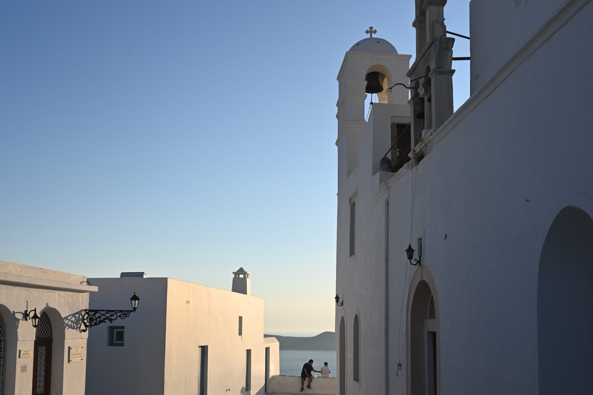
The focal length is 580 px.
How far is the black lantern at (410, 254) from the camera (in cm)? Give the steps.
Opposite edges: (408, 244), (412, 264)
Physical size: about 32.2 cm
Apparent size = sqrt((412 - 408)^2 + (264 - 244)^2) = 20 px
Depth = focal length * physical size / apparent size = 580 * 32.2 / 20 = 933.8 cm
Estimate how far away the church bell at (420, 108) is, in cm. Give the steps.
Opposite edges: (421, 97), (419, 119)
Physical size: about 36.4 cm
Apparent size = sqrt((421 - 419)^2 + (119 - 97)^2) = 22 px
Depth = focal length * physical size / apparent size = 580 * 36.4 / 22 = 959.6 cm
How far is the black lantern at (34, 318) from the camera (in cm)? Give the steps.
Opposite edges: (31, 309), (36, 328)
Physical size: about 31.4 cm
Apparent size = sqrt((36 - 31)^2 + (328 - 309)^2) = 20 px
Depth = focal length * physical size / apparent size = 580 * 31.4 / 20 = 910.6 cm
